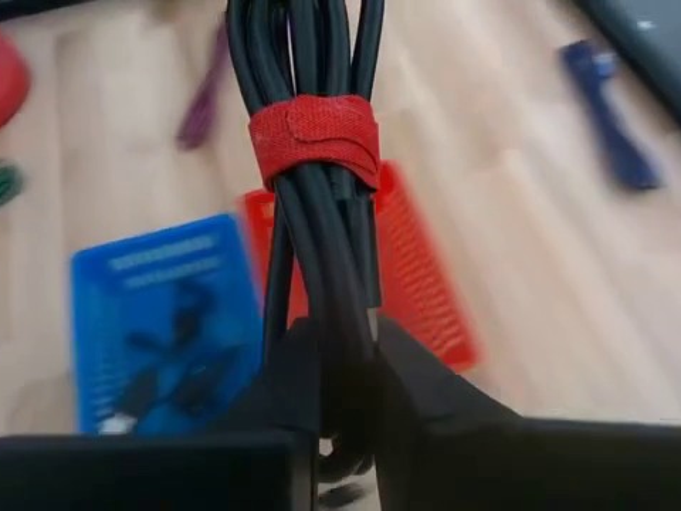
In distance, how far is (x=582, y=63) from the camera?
1.461 ft

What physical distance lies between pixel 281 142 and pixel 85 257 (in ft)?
0.821

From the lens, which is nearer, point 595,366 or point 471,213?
point 595,366

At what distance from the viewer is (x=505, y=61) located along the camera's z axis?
45.4 cm

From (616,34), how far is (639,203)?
0.184m

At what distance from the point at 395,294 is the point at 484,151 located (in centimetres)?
15.8

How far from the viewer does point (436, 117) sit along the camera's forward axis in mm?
421

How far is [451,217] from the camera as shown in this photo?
1.236 ft

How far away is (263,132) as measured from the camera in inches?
3.58

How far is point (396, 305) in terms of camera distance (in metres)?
0.337

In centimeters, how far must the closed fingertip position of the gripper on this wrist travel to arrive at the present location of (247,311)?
22.2

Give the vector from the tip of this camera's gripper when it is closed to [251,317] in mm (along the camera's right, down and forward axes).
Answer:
(-60, 23, 200)

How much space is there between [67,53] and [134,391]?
0.390 m

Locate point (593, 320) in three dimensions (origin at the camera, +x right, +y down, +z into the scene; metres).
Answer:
(0.178, 0.046, 0.345)

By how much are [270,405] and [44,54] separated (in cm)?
53.0

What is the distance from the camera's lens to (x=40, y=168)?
0.381 m

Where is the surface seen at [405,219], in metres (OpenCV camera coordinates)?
(0.044, -0.025, 0.329)

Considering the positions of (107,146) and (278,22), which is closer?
(278,22)

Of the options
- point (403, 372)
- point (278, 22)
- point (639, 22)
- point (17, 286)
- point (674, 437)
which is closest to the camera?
point (674, 437)

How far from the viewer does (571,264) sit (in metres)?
0.363

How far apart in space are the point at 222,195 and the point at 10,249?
17.7 centimetres

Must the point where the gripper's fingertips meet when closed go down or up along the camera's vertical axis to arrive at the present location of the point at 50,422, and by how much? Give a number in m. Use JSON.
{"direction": "down", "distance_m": 0.095}

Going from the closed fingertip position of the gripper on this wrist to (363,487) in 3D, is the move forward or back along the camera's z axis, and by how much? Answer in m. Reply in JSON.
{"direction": "forward", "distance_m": 0.167}

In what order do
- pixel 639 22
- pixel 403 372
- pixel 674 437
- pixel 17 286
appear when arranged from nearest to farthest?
pixel 674 437
pixel 403 372
pixel 17 286
pixel 639 22

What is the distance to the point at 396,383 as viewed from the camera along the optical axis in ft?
0.241

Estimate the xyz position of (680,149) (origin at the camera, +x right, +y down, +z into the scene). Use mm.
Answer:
(283, -89, 415)

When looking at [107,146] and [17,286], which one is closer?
[17,286]
